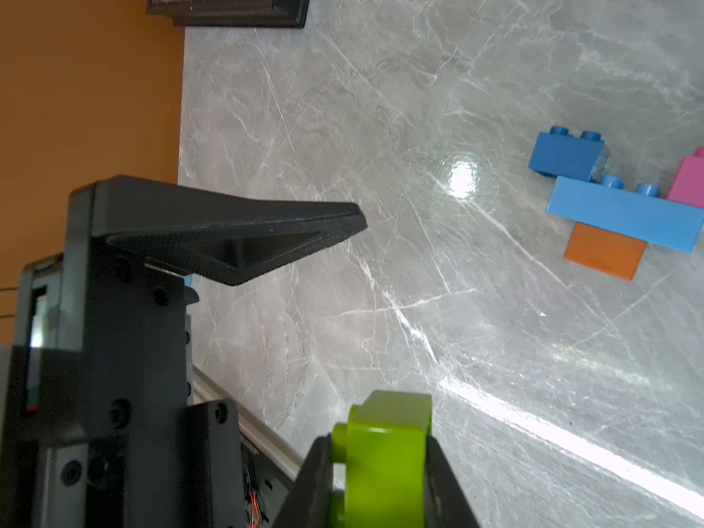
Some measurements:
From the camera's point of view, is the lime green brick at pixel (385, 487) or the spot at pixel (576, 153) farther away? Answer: the spot at pixel (576, 153)
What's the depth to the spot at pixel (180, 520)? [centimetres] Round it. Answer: 13 cm
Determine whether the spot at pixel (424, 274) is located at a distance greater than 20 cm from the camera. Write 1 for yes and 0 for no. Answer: 1
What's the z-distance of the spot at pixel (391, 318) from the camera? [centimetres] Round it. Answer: 30 cm
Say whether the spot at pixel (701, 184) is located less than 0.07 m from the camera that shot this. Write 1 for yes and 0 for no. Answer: 0
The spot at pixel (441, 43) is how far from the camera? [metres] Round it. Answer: 0.26 m
